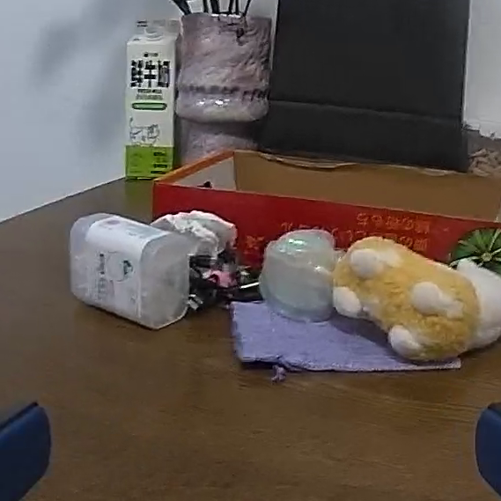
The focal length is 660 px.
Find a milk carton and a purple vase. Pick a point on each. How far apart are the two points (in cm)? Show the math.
Milk carton: at (154, 44), depth ≈ 89.2 cm
Purple vase: at (222, 79), depth ≈ 84.6 cm
Gap across the image ≈ 12.1 cm
Depth gap = 89.2 - 84.6 = 4.6 cm
Distance = √(gap across the image² + depth gap²) = √(12.1² + 4.6²) = 12.9 cm
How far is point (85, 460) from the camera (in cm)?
29.7
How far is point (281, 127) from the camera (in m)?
0.848
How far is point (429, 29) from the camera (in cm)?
75.4
